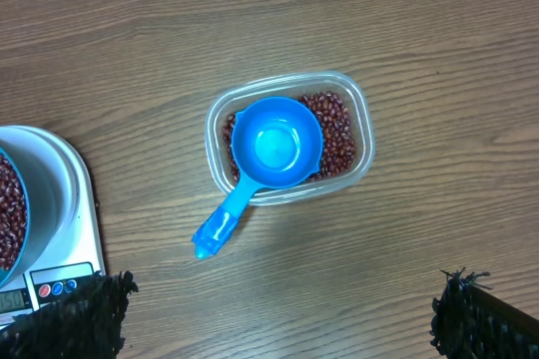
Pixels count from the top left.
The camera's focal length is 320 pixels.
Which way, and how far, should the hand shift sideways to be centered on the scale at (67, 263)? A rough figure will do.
Left by 24 cm
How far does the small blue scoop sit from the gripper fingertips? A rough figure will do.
25 cm
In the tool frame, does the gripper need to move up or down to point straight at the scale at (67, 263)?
Down
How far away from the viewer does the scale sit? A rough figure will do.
35 cm
